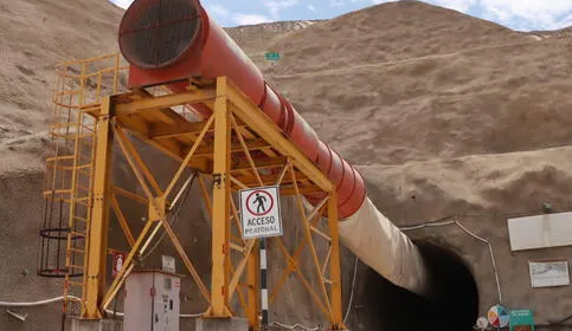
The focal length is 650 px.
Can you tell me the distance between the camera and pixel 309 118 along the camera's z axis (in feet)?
117

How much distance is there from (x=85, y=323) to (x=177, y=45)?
4.75m

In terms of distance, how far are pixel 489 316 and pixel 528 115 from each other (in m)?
12.3

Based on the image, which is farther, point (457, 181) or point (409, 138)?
point (409, 138)

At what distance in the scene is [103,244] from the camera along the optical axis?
11.1m

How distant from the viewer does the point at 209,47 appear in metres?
10.7

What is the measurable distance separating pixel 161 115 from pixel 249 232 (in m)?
5.19

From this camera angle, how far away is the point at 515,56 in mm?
36749

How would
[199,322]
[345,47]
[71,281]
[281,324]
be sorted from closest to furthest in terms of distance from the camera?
[199,322]
[71,281]
[281,324]
[345,47]

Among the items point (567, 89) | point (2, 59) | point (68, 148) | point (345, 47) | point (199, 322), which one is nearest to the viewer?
point (199, 322)

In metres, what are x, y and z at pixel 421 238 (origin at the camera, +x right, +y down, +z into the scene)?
(5.62, 3.03, 27.02)

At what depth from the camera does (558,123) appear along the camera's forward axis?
31718 millimetres

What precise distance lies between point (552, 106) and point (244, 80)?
24.9m

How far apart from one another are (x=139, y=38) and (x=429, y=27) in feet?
125

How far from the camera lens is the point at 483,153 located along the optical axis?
31.7 m

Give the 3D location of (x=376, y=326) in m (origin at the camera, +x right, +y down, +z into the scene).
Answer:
(4.04, 7.25, 29.17)

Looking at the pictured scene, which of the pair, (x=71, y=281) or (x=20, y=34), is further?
(x=20, y=34)

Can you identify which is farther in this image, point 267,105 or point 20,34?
point 20,34

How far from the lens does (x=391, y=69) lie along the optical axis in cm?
3801

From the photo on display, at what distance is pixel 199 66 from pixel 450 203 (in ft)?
60.1

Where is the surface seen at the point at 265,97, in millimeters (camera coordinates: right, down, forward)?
(-387, -1313, 12538)

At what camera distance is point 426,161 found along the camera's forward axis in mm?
29530

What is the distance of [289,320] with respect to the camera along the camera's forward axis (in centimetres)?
1962
